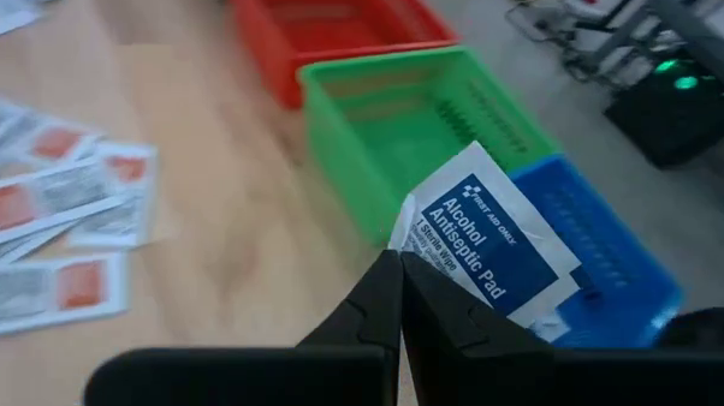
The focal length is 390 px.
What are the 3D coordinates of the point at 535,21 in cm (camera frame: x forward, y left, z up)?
(286.3, -128.4, 134.6)

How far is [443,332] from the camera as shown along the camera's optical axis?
6.6 centimetres

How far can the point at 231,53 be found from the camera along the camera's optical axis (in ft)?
0.957

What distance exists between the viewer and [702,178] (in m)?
2.419

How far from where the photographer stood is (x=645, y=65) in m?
2.554

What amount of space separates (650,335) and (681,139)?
258.5 cm

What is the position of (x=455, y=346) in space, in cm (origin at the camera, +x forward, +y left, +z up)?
(6.0, -1.4, -2.2)

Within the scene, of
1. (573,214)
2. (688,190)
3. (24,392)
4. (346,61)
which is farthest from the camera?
(688,190)

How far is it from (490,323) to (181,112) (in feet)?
0.785

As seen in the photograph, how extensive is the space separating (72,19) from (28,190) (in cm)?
13.9

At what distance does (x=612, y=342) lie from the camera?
215 mm

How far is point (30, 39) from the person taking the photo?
0.776 ft

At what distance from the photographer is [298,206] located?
0.789ft

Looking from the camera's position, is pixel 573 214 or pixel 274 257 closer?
pixel 274 257

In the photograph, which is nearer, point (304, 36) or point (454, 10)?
point (304, 36)

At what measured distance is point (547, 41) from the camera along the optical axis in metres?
2.752

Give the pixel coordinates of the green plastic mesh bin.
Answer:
(416, 126)

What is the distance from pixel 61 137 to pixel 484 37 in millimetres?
2622
